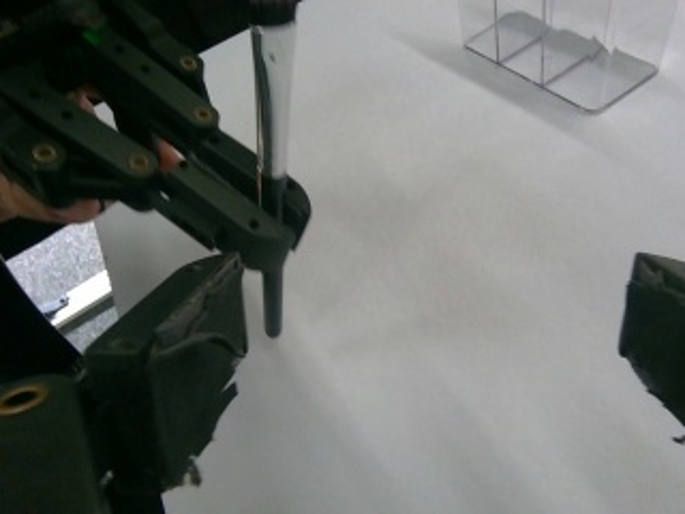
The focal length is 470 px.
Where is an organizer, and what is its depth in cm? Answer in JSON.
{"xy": [583, 48], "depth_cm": 25.2}
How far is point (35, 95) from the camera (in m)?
0.136
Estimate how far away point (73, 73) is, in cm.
15.6
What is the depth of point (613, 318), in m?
0.204
